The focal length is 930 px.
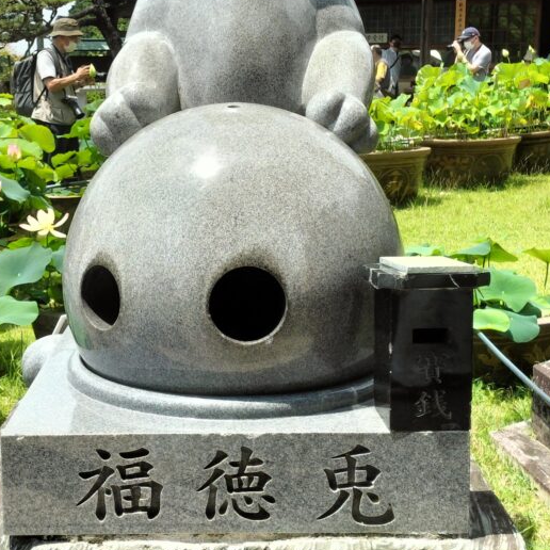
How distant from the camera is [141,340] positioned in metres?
2.15

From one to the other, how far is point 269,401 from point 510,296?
8.61ft

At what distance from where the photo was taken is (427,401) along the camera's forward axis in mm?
2070

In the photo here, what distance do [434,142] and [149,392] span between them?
27.0 feet

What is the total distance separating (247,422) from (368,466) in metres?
0.28

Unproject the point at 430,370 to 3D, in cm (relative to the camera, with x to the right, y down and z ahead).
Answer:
(33, 20, 205)

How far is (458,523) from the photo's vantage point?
2126 millimetres

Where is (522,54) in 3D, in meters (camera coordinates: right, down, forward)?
(4.04, -3.59, 14.97)

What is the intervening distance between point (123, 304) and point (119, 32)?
15.9 metres

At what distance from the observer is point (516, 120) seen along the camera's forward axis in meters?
10.8

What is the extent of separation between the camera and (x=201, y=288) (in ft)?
6.85

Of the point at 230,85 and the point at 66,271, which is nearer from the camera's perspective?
the point at 66,271

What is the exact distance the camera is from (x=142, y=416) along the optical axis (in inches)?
85.7

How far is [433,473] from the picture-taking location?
210 centimetres

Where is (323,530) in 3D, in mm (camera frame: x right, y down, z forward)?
(106, 562, 2120)

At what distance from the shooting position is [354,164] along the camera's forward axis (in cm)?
236

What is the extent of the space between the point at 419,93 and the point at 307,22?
795 cm

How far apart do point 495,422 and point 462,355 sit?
245 centimetres

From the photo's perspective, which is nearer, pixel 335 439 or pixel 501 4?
pixel 335 439

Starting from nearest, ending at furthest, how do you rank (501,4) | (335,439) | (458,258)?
(335,439), (458,258), (501,4)

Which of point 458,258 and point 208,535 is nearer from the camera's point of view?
point 208,535

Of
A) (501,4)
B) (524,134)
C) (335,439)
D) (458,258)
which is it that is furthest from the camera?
(501,4)

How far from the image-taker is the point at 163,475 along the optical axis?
210 cm
